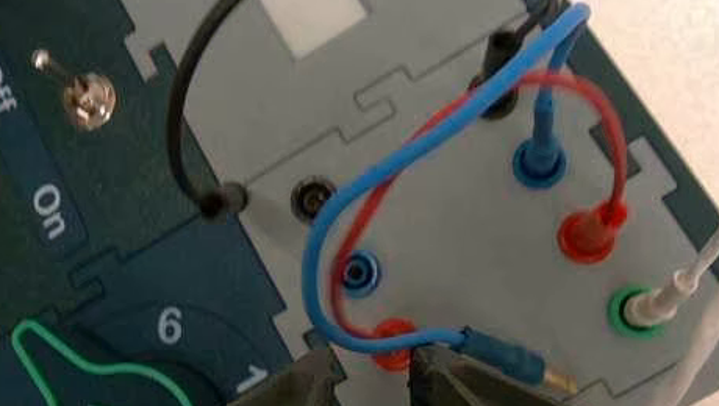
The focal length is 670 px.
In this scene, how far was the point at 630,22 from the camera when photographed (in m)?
0.266

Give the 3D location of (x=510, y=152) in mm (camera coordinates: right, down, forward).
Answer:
(39, -13, 177)

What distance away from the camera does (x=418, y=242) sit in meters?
0.176

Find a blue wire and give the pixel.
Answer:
(314, 250)

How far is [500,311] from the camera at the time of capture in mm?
169

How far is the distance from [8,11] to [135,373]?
0.127 metres

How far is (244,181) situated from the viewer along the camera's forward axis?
187mm

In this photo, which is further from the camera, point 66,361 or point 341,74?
point 341,74

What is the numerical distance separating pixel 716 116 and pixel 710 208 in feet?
0.341

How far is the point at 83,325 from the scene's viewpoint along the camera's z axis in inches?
7.30

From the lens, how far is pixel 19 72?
0.205 meters

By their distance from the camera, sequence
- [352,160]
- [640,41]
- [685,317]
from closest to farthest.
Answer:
[685,317] → [352,160] → [640,41]

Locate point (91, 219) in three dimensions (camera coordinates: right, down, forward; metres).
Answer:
(-0.079, 0.005, 0.192)

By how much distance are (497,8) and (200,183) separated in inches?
3.73

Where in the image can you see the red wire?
[450, 111]

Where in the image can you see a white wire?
(711,322)

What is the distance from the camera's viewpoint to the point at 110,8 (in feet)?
0.671

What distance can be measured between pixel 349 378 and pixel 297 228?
0.043 metres

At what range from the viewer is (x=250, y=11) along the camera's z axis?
0.197m

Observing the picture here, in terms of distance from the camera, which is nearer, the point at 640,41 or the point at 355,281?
the point at 355,281
